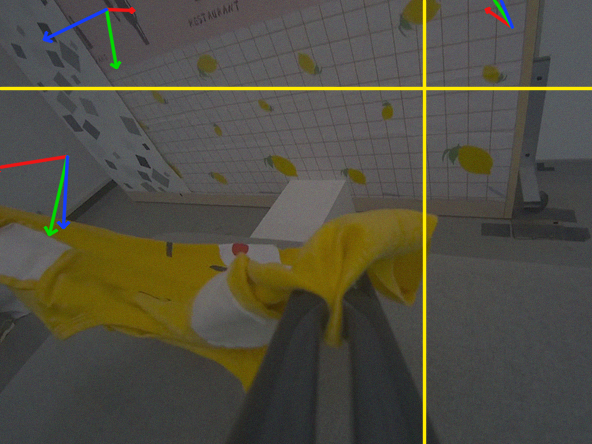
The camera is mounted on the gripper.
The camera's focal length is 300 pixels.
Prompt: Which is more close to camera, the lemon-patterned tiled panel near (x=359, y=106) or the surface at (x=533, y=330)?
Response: the surface at (x=533, y=330)

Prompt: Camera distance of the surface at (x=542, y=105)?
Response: 71.4 centimeters

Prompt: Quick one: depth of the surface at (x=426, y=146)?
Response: 76.5 centimeters

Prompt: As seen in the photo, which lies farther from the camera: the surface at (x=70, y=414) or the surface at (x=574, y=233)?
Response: the surface at (x=574, y=233)

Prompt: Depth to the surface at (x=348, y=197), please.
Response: 98.7 centimeters

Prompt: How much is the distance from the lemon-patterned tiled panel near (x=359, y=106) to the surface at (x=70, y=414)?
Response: 80.4 centimeters

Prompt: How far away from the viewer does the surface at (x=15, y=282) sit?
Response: 25.3 centimeters

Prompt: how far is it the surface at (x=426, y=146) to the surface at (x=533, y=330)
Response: 57.8 centimeters

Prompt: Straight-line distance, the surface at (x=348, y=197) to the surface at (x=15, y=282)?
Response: 84.4 centimeters

